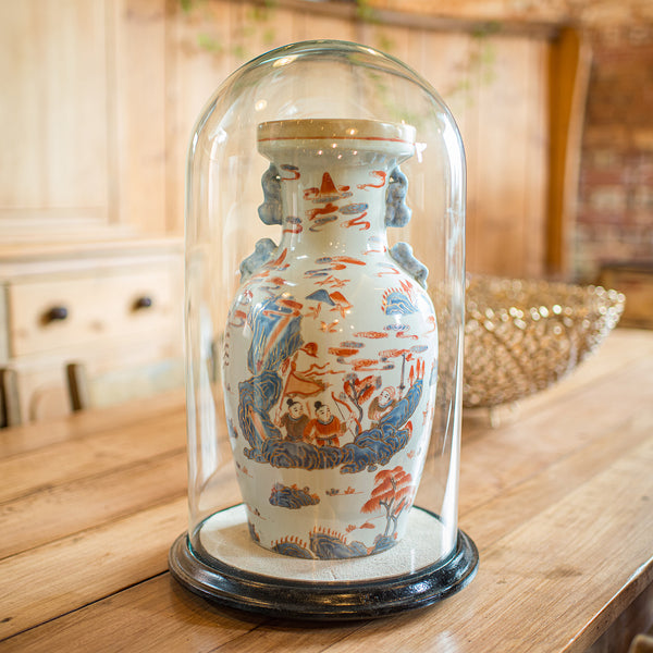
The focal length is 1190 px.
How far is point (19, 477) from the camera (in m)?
1.413
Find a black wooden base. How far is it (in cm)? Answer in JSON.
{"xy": [321, 593], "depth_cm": 107.1}
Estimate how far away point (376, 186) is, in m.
1.149
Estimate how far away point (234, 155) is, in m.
1.270
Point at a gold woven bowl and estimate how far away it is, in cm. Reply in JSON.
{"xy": [529, 334], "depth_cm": 164.1}
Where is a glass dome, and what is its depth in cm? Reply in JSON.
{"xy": [322, 337], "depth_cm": 108.6}
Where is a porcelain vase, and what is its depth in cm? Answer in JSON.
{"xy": [331, 345], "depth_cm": 108.5}
